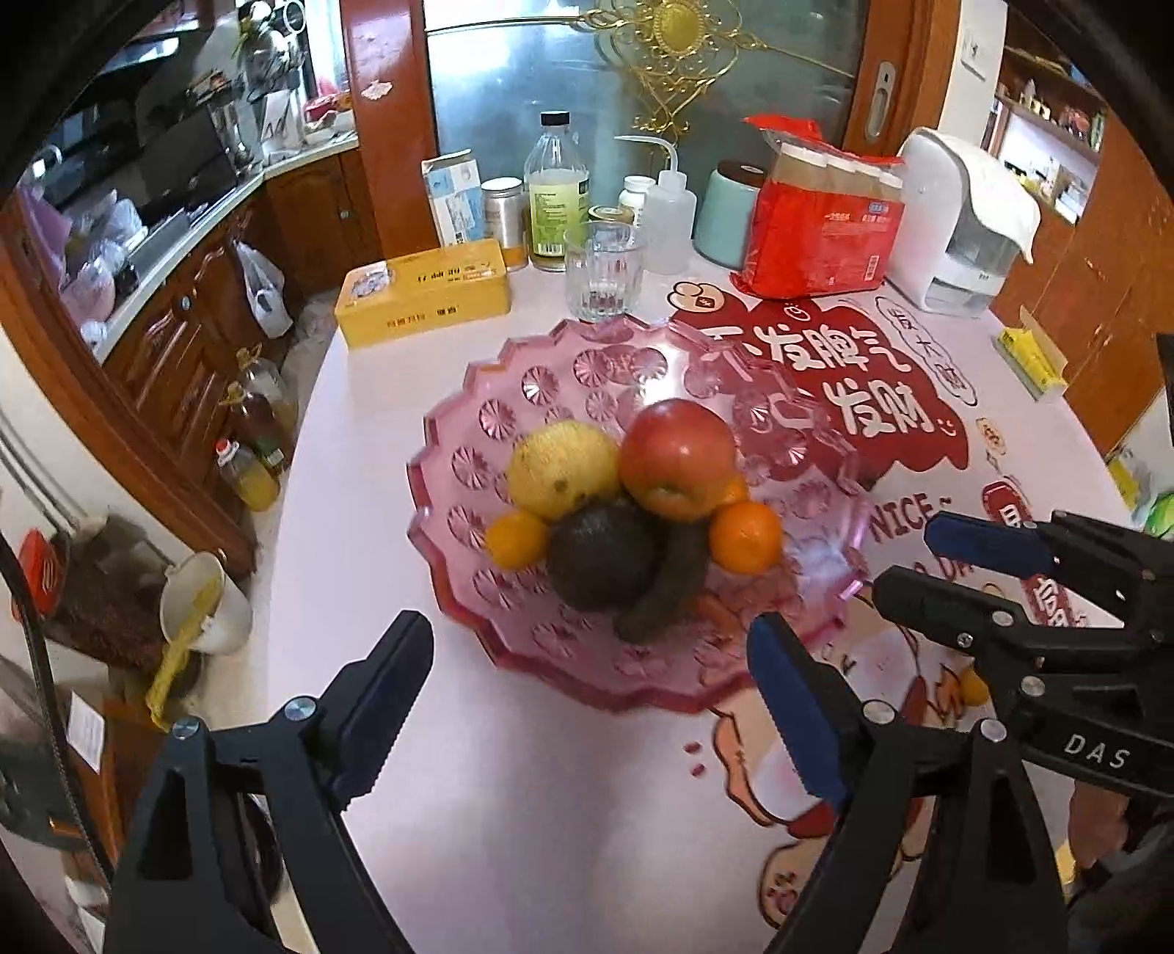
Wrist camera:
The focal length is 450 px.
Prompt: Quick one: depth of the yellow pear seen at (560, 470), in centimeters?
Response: approx. 24 centimeters

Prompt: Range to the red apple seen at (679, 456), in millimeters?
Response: approx. 229 millimeters

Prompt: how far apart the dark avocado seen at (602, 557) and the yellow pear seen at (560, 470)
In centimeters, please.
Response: approx. 5 centimeters

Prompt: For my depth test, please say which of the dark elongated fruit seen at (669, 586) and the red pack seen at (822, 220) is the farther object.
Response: the red pack

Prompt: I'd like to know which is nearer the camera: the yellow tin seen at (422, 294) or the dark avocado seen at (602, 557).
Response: the dark avocado

